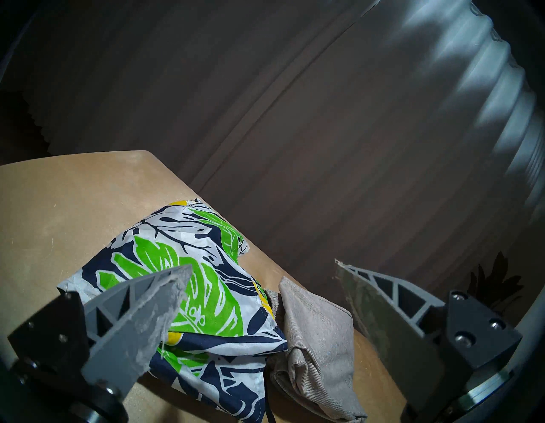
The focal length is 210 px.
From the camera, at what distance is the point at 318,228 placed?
112.5 centimetres

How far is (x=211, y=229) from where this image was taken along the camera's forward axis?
1.046 feet

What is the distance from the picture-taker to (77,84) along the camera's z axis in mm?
968

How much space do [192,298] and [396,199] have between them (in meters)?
1.133

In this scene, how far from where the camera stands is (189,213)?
1.174 ft

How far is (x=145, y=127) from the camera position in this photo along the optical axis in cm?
102.7

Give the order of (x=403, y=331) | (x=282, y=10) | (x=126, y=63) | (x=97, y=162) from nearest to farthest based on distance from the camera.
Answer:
(x=403, y=331) < (x=97, y=162) < (x=282, y=10) < (x=126, y=63)

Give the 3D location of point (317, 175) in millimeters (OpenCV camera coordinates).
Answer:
(253, -181, 1059)

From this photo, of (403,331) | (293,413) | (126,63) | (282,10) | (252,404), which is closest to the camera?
(403,331)

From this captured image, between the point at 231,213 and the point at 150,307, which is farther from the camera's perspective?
the point at 231,213

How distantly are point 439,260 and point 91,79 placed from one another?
2.325 metres

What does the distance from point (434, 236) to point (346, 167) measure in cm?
67.0

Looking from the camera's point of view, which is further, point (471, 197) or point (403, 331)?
point (471, 197)

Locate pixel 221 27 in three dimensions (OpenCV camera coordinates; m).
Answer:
(-0.230, -0.896, 0.883)

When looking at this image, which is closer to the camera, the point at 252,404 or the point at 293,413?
the point at 252,404

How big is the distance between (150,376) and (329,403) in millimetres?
216

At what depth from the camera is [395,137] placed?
38.66 inches

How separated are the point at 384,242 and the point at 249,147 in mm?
894

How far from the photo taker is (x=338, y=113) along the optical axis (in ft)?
3.215

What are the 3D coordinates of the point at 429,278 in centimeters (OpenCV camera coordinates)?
(99.8, 42.3, 114.5)

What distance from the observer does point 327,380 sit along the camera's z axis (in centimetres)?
27.1

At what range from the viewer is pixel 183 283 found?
0.101 m

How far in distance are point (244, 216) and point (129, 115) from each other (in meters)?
0.836
